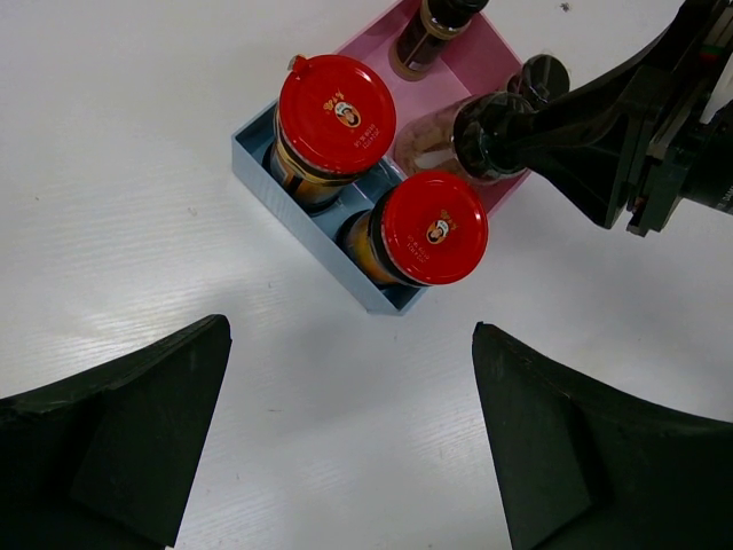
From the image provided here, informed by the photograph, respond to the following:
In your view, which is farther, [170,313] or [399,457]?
[399,457]

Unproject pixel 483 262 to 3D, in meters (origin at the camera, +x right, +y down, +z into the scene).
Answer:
(0.109, -0.015, 0.419)

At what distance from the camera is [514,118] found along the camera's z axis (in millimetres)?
283

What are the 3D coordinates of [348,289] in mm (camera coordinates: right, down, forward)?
(-15, 8, 371)

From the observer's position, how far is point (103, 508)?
0.268ft

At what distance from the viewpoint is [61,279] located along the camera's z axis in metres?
0.32

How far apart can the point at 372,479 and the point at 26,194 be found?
0.34 meters

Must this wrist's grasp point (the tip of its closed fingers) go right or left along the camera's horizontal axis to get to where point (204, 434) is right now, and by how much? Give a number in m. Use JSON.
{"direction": "left", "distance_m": 0.041}

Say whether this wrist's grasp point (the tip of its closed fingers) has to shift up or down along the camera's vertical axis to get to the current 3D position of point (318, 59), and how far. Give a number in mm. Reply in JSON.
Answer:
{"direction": "up", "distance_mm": 134}

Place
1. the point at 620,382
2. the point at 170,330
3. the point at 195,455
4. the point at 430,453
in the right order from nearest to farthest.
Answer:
the point at 195,455 → the point at 170,330 → the point at 430,453 → the point at 620,382

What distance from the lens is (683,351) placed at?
0.49 metres

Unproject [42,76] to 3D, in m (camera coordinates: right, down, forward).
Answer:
(-0.234, -0.147, 0.322)

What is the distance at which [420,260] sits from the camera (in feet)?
0.82

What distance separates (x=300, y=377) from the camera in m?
0.36

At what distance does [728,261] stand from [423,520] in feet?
1.50

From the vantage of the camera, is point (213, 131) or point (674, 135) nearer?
point (674, 135)

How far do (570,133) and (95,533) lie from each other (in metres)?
0.26

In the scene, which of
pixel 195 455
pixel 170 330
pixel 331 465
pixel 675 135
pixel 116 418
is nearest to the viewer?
pixel 116 418

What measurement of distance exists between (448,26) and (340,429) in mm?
323

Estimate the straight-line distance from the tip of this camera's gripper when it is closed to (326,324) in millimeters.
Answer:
225

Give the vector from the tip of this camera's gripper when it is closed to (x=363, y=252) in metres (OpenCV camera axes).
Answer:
(0.004, -0.034, 0.148)

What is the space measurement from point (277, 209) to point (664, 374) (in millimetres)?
439

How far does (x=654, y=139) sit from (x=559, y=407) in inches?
5.97

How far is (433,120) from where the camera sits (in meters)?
0.34

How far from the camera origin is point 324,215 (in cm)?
36.8

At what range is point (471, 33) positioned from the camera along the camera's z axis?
373 mm

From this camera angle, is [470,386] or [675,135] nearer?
[675,135]
